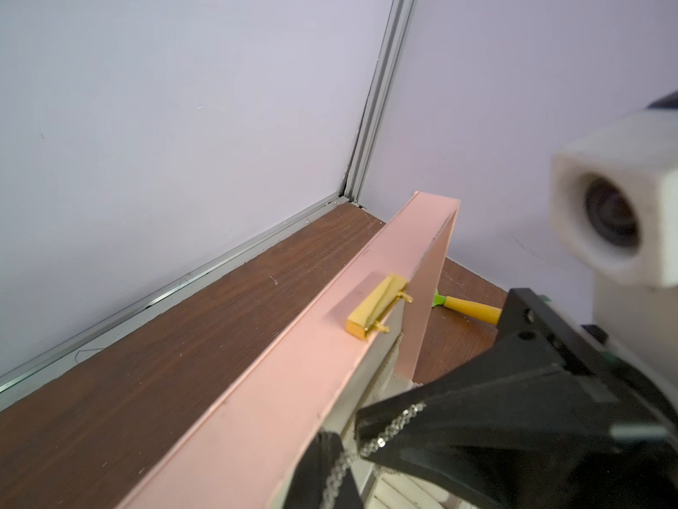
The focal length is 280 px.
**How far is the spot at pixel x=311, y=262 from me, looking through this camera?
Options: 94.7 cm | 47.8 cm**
47.8 cm

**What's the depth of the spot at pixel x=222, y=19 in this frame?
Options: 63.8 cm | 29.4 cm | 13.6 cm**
29.4 cm

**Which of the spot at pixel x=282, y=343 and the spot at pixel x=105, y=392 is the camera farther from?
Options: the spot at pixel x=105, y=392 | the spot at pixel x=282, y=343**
the spot at pixel x=105, y=392

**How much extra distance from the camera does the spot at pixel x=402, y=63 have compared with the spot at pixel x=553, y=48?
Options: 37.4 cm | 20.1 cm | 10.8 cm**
10.8 cm

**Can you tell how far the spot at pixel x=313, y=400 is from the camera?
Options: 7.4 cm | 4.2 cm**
7.4 cm

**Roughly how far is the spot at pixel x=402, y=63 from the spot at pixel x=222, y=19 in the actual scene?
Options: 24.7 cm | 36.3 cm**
36.3 cm

